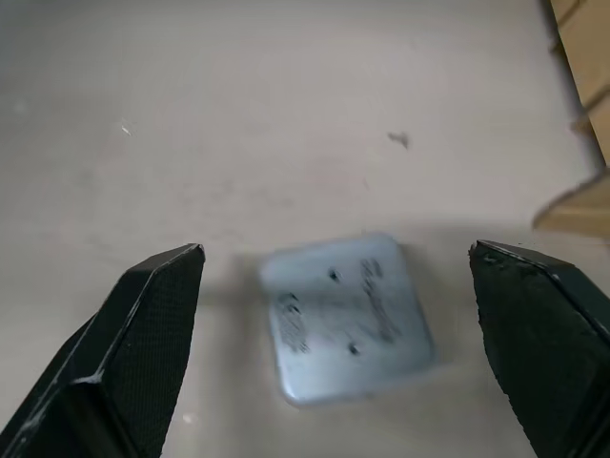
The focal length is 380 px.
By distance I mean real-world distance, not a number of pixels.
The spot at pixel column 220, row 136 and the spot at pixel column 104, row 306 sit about 0.093 m from each other.
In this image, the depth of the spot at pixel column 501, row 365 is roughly 0.081 m.
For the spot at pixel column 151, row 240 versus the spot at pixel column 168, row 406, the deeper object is the spot at pixel column 151, row 240.
